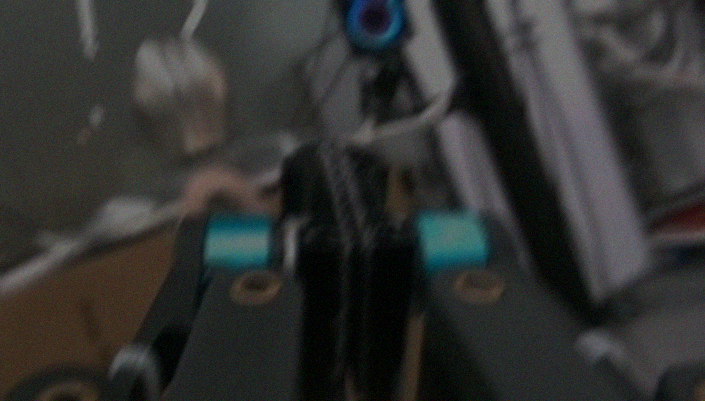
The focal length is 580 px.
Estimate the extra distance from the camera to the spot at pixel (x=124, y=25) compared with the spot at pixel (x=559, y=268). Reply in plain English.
Along the optical axis, the spot at pixel (x=124, y=25) is offset behind the spot at pixel (x=559, y=268) by 1.09 m.
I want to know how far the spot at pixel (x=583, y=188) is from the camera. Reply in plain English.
Looking through the camera, the spot at pixel (x=583, y=188) is about 2.35 m away.
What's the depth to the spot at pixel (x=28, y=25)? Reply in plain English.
The scene depth at the spot at pixel (x=28, y=25) is 2.24 m.
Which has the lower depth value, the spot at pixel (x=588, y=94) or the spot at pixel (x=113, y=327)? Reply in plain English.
From the camera's viewpoint, the closer of the spot at pixel (x=588, y=94) and the spot at pixel (x=113, y=327) is the spot at pixel (x=113, y=327).
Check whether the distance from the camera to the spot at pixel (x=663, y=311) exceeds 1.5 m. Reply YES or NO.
YES
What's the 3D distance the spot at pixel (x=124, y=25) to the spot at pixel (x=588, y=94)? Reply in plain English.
The distance of the spot at pixel (x=124, y=25) from the spot at pixel (x=588, y=94) is about 1.94 m.
